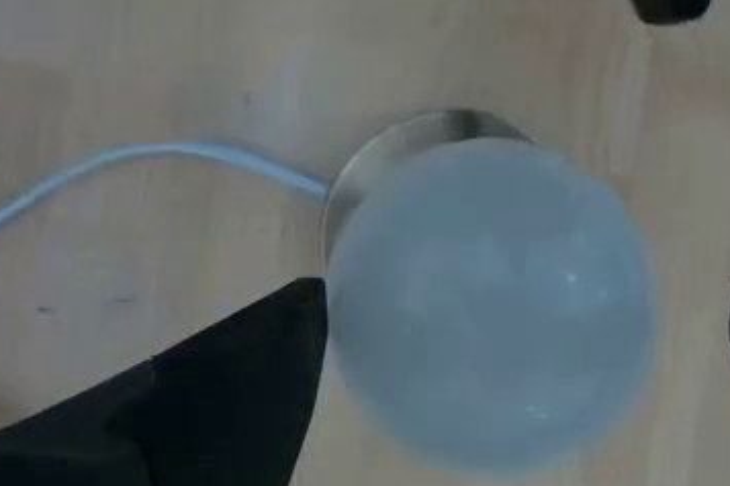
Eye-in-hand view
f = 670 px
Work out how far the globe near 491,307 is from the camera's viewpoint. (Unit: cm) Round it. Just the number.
11

